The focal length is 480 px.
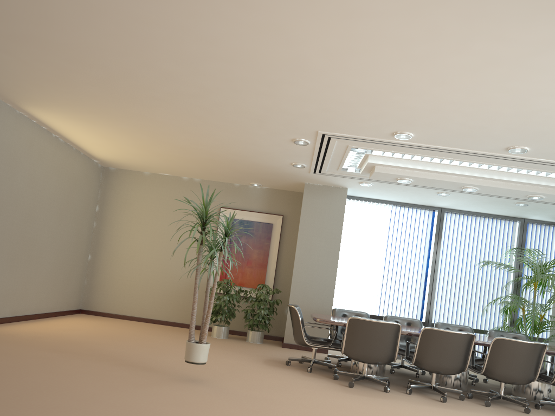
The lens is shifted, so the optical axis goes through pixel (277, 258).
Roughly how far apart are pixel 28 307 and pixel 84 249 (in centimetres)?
203

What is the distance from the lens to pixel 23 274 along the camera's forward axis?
24.3ft

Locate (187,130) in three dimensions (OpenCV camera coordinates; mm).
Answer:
(-1234, -1762, 6575)

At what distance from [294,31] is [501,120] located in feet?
7.97

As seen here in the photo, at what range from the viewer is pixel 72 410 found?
3482 mm

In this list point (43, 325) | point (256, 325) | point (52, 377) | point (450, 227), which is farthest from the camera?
point (450, 227)

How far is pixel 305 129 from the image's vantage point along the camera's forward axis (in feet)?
19.3

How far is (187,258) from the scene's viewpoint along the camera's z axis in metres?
9.70

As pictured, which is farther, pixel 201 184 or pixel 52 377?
pixel 201 184

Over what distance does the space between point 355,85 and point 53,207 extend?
5823mm

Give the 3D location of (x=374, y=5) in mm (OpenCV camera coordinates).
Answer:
(651, -1694, 3197)

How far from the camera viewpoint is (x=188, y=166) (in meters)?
8.78

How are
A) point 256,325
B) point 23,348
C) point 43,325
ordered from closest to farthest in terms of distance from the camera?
point 23,348, point 43,325, point 256,325

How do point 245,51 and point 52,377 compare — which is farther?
point 52,377

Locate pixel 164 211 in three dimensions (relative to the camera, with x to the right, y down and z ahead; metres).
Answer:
(-2.31, -0.97, 9.76)

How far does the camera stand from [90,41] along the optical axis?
428 cm

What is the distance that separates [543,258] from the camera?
8783 millimetres

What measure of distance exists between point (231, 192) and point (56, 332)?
4.35 m

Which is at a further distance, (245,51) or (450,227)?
(450,227)

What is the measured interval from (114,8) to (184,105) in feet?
6.32

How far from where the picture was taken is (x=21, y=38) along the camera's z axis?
442 centimetres

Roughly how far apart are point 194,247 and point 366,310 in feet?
12.0

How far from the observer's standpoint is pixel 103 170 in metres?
9.83
